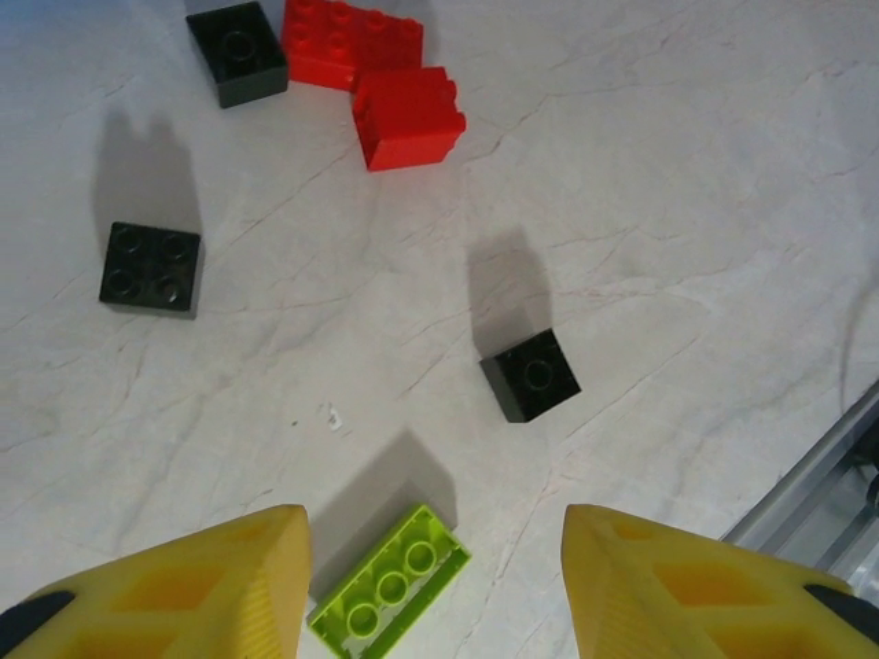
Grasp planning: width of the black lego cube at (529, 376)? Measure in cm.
The estimated width of the black lego cube at (529, 376) is 3.5 centimetres.

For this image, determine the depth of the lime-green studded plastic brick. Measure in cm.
The lime-green studded plastic brick has a depth from the camera of 21.2 centimetres.

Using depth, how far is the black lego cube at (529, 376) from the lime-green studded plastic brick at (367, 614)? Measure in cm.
Between the black lego cube at (529, 376) and the lime-green studded plastic brick at (367, 614), the distance is 11.7 centimetres.

